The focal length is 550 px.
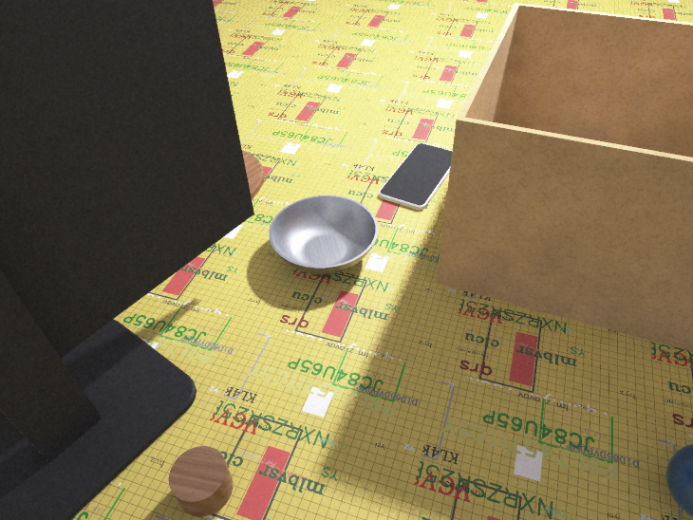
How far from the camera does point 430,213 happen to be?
0.742m

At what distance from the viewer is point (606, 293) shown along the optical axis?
56.4 centimetres

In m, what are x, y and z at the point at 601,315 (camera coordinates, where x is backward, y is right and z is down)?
(-0.586, 0.274, 0.060)

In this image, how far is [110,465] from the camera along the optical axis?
19.48 inches

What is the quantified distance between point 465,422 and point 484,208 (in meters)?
0.211

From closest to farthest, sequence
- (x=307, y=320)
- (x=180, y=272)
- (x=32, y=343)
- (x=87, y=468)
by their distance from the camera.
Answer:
(x=32, y=343)
(x=87, y=468)
(x=307, y=320)
(x=180, y=272)

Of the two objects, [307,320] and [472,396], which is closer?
[472,396]

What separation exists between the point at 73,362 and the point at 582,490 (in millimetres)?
509

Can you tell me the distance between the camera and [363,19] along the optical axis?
1223 mm

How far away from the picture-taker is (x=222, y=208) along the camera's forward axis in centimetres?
57.9

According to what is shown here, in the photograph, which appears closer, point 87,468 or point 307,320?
point 87,468

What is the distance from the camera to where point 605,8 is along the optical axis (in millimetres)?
1230

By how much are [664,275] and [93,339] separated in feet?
1.932

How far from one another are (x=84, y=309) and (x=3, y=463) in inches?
6.30

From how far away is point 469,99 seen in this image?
0.522 m

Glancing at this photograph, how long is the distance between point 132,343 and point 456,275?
14.39 inches

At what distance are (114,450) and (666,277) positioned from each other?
54.4 cm

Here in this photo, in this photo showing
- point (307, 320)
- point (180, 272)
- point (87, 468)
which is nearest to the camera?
point (87, 468)

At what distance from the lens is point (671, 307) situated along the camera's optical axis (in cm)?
54.4

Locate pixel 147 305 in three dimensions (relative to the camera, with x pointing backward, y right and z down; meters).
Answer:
(-0.642, -0.232, 0.053)

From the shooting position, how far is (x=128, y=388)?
1.808 feet

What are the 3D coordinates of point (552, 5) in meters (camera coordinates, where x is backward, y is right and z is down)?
(-1.250, 0.475, -0.586)

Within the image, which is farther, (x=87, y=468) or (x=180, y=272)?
(x=180, y=272)
